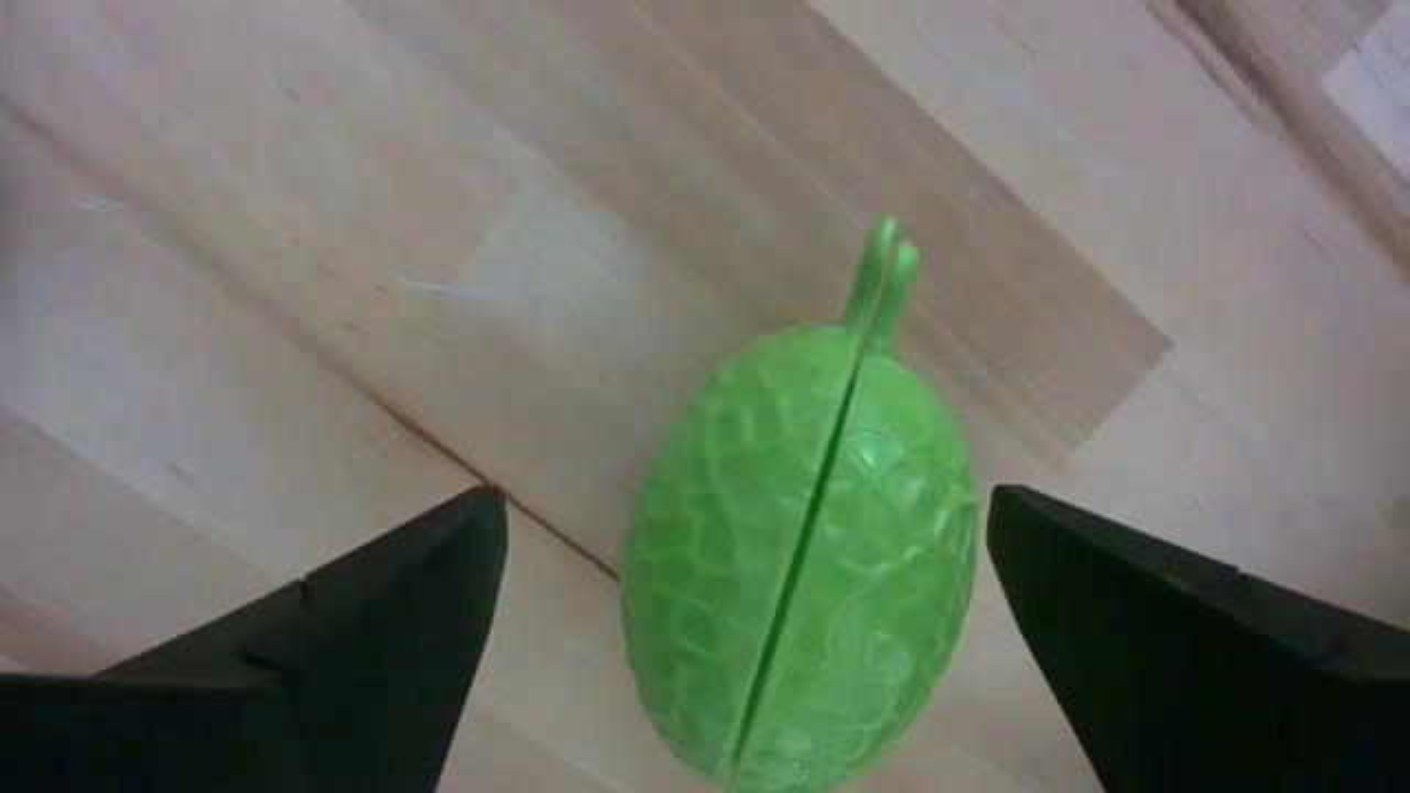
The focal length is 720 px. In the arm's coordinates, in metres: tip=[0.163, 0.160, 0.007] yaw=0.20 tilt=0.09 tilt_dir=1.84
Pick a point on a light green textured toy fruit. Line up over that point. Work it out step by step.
Light green textured toy fruit: pixel (800, 573)
Where the gripper would land: (769, 514)
Gap right in the picture ≈ 0.002 m
Gap up in the picture ≈ 0.002 m
Picture right, in the arm's axes = (cos(yaw), sin(yaw)) = (cos(0.20), sin(0.20)) = (0.980, 0.199)
Picture up, in the arm's axes = (-sin(yaw), cos(yaw)) = (-0.199, 0.980)
Move = gap right × picture right + gap up × picture up = 0.002 × (0.980, 0.199) + 0.002 × (-0.199, 0.980) = (0.002, 0.002) m
Goal = tip + move = (0.163, 0.160) + (0.002, 0.002) = (0.165, 0.162) m
Distance to move = √(0.002² + 0.002²) = 0.003 m
Lined up to begin with (within 0.02 m)? 0.003 < 0.02, so yes
